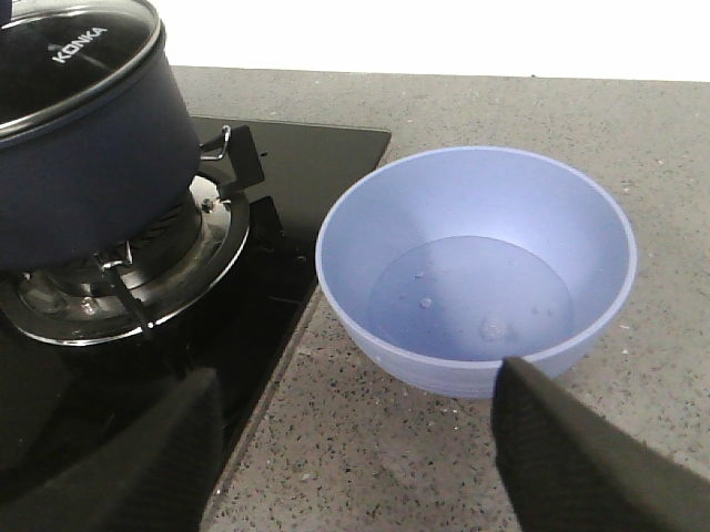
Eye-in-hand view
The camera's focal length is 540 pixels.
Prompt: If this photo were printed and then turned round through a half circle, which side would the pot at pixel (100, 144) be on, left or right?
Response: right

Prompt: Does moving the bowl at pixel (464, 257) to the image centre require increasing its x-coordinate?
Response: no

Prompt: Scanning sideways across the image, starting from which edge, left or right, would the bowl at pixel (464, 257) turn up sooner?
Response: right

